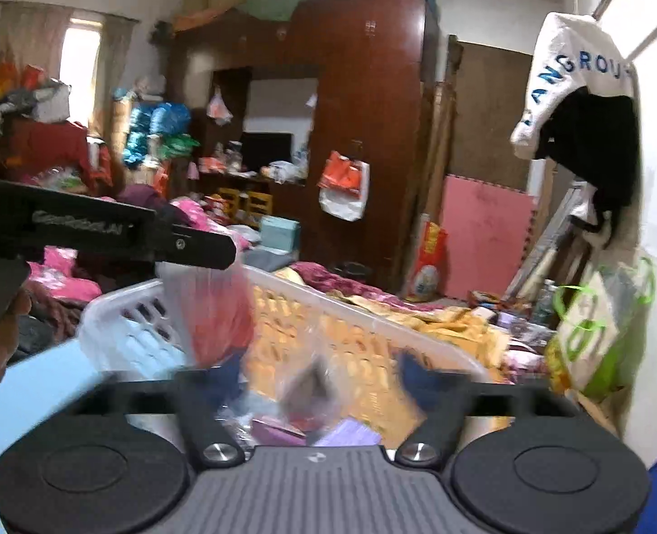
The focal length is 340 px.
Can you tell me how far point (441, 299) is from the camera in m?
2.573

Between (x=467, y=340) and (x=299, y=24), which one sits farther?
(x=299, y=24)

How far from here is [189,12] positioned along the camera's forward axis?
2.632 meters

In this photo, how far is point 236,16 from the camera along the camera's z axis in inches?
96.03

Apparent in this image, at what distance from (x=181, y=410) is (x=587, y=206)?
4.237 feet

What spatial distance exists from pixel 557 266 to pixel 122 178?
369.4cm

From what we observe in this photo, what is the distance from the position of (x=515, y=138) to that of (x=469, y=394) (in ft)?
3.660

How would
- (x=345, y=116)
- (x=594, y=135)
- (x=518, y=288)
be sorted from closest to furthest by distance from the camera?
1. (x=594, y=135)
2. (x=518, y=288)
3. (x=345, y=116)

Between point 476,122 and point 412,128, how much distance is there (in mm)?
684

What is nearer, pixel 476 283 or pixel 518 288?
pixel 518 288

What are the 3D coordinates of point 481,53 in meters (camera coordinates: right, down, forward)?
(1.258, -1.757, 2.165)

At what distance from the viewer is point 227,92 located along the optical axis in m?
2.896

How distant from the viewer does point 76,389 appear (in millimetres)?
273

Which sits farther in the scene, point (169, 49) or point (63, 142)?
point (169, 49)

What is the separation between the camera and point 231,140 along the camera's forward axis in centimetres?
312.9

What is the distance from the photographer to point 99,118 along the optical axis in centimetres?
272.4

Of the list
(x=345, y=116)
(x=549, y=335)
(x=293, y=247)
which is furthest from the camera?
(x=293, y=247)

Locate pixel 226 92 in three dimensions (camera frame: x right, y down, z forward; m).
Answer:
(-0.984, -1.709, 2.884)

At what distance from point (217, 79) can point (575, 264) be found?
3184 millimetres

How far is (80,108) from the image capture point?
2.499 m

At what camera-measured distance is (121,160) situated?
2.895m

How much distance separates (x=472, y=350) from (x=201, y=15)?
3700 mm

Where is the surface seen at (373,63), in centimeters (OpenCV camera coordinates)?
(32.5, -145.3, 209.5)
